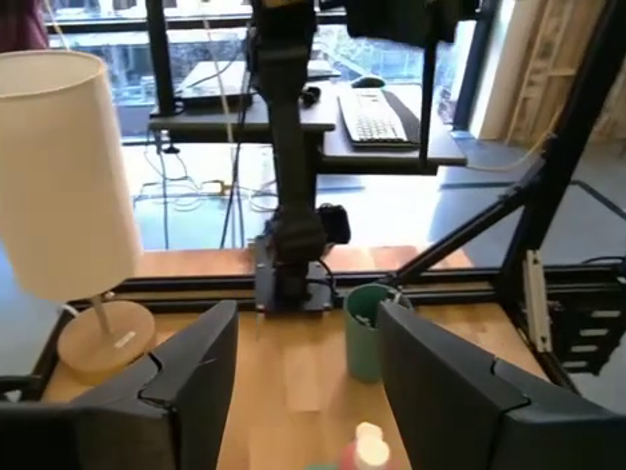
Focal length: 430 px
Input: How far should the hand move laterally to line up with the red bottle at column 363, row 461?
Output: Roughly 6.9 cm to the right for the red bottle at column 363, row 461.
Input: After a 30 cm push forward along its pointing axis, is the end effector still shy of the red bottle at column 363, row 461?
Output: No.
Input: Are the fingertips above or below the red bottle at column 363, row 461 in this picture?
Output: In the picture, the fingertips are above the red bottle at column 363, row 461.
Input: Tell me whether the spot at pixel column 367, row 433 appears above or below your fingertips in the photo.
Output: In the photo, the spot at pixel column 367, row 433 is below the fingertips.
